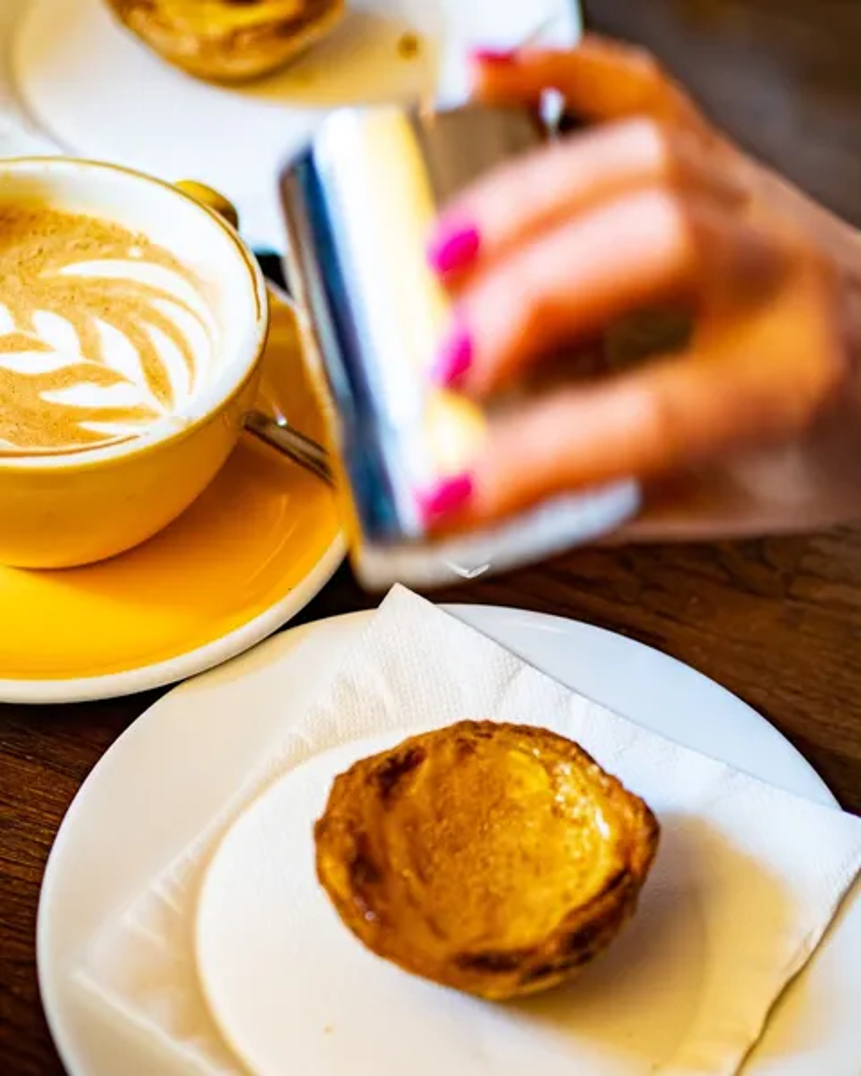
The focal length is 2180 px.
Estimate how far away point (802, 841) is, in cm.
52.5
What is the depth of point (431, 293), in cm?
39.5
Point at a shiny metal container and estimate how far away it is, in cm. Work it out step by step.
Location: (400, 334)
Edges: (365, 112), (447, 581)
Size in the image = √((447 - 365)² + (581 - 112)²) = 476 px
Physical size ≈ 8.8 cm
Depth = focal length · physical size / size in the image = 2180 · 8.8 / 476 = 40.3 cm
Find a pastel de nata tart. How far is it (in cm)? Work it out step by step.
Location: (483, 858)
Edges: (318, 847), (648, 868)
Size in the image = √((648 - 318)² + (868 - 847)²) = 331 px
Physical size ≈ 7.6 cm
Depth = focal length · physical size / size in the image = 2180 · 7.6 / 331 = 50.1 cm
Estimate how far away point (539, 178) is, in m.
0.400
